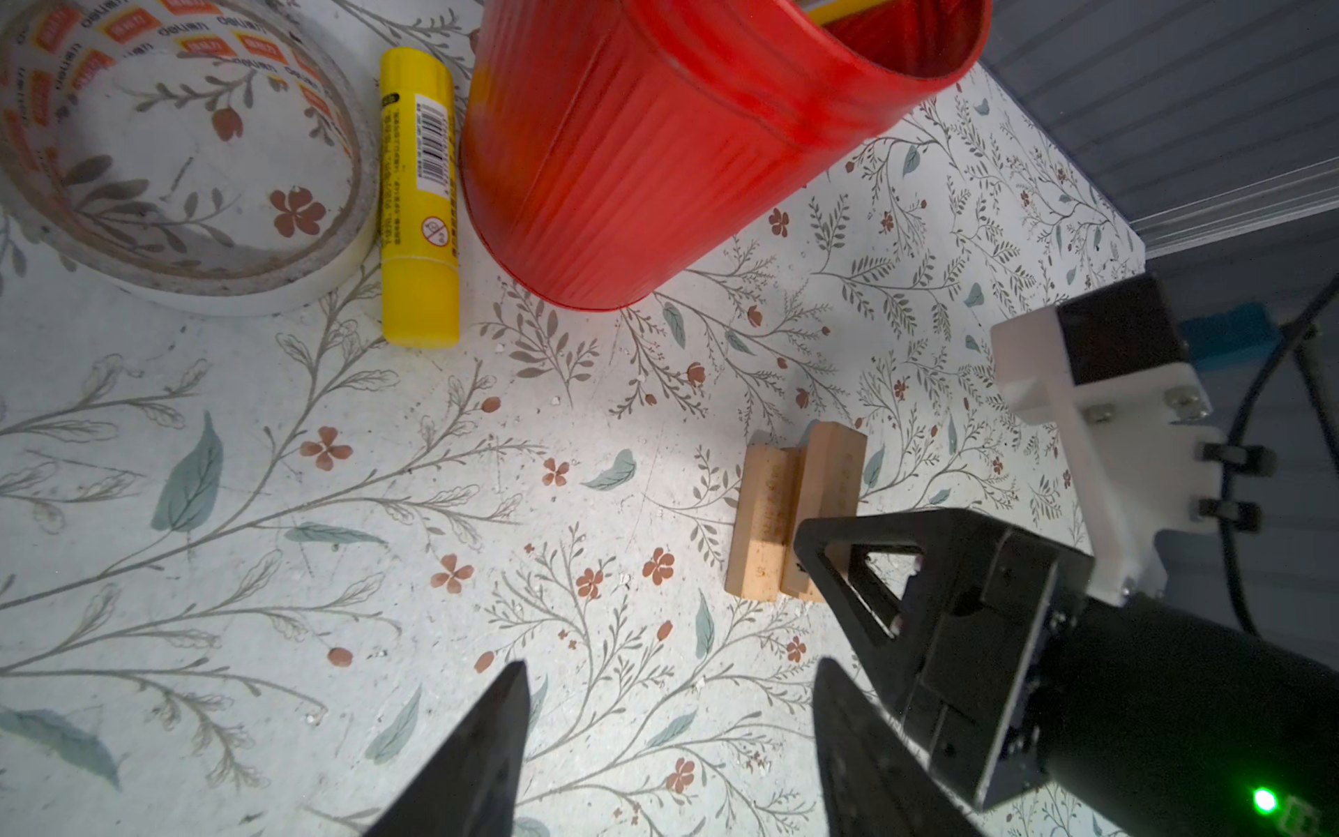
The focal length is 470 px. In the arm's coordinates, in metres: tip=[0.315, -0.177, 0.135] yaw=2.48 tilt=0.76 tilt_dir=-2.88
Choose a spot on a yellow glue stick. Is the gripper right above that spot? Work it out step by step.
Yellow glue stick: at (420, 257)
Where the gripper would land: (521, 580)
Gap right in the image ≈ -0.045 m
Gap up in the image ≈ 0.112 m
Image right, in the arm's axes = (cos(yaw), sin(yaw)) = (cos(2.48), sin(2.48)) = (-0.789, 0.614)
Image up, in the arm's axes = (-sin(yaw), cos(yaw)) = (-0.614, -0.789)
Move = gap right · image right + gap up · image up = -0.045 · (-0.789, 0.614) + 0.112 · (-0.614, -0.789) = (-0.033, -0.116) m
Target = tip + move = (0.315, -0.177) + (-0.033, -0.116) = (0.282, -0.293) m
Length of the move = √((-0.033)² + (-0.116)²) = 0.121 m
Lined up (within 0.02 m)? 0.121 ≥ 0.02, so no
